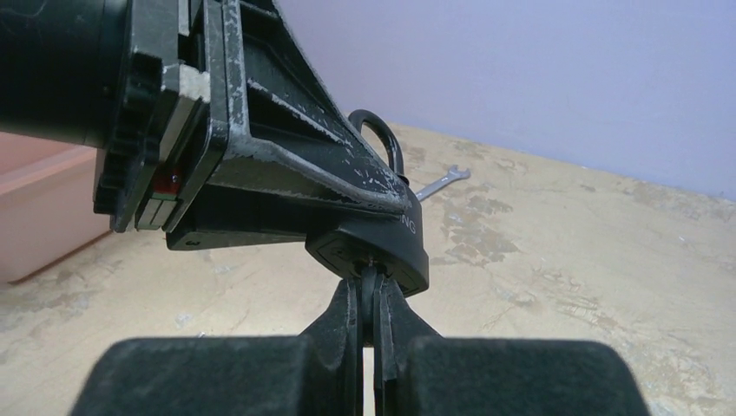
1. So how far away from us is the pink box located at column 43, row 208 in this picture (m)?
0.370
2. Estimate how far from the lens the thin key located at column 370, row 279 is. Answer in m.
0.135
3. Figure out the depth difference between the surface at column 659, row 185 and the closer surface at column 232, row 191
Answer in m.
0.450
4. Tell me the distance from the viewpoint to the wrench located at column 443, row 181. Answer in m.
0.570
